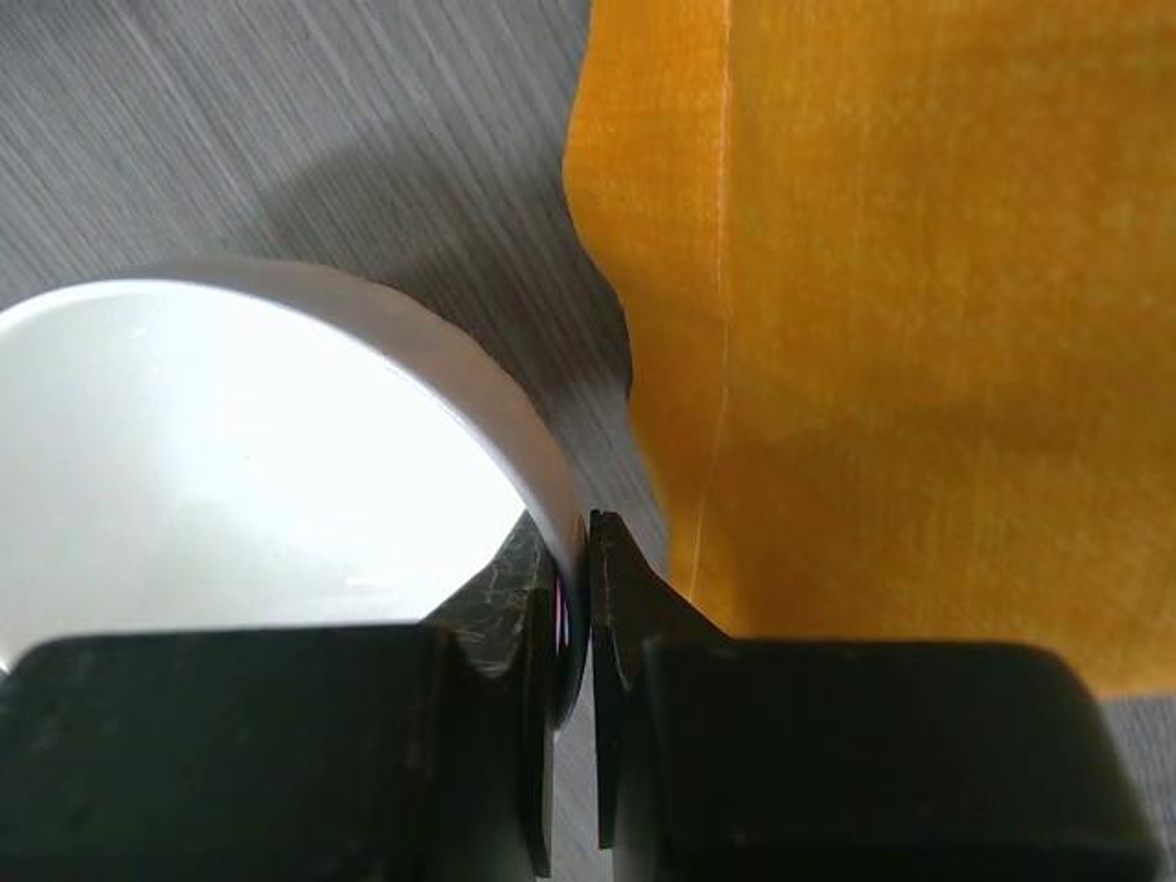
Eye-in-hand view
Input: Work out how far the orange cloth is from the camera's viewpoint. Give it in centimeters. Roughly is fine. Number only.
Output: 8
